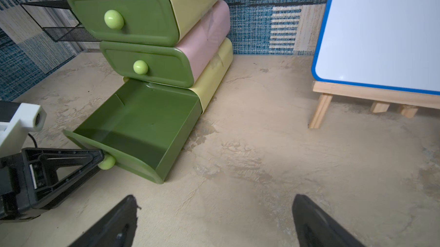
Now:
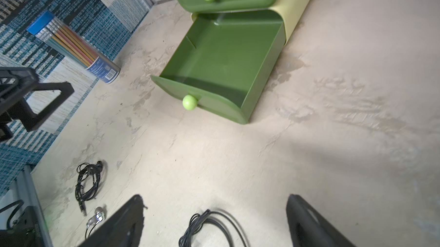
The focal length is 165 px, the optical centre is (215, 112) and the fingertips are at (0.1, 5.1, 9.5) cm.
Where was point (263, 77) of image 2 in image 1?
[182, 139]
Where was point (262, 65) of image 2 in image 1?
[181, 131]
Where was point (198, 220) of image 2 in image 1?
out of view
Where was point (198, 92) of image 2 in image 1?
[115, 152]
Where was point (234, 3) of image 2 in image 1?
[162, 79]
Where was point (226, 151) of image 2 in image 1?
[145, 213]
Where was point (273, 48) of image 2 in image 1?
[191, 115]
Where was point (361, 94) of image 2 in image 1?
[249, 155]
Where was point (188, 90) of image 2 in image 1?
[106, 149]
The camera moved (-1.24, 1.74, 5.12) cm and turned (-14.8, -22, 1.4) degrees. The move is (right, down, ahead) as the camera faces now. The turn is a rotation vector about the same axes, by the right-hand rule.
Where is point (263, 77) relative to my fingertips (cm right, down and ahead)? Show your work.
Same point in image 1: (182, 139)
Lens distortion: small, but non-square pixels can throw off triangulation
Depth by eye ~ 23.8 cm
Right of the camera ~ 7.0 cm
Down from the camera ~ -4.7 cm
Offset = (right, down, depth) - fingertips = (7.0, -4.7, 23.8) - (0.1, 5.1, 9.5) = (6.9, -9.8, 14.3) cm
Between the fingers? no
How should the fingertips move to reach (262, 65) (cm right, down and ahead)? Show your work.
Same point in image 1: (181, 131)
Lens distortion: small, but non-square pixels can throw off triangulation
Depth by eye ~ 22.5 cm
Right of the camera ~ 6.4 cm
Down from the camera ~ -6.0 cm
Offset = (right, down, depth) - fingertips = (6.4, -6.0, 22.5) - (0.1, 5.1, 9.5) = (6.3, -11.1, 13.0) cm
Between the fingers? no
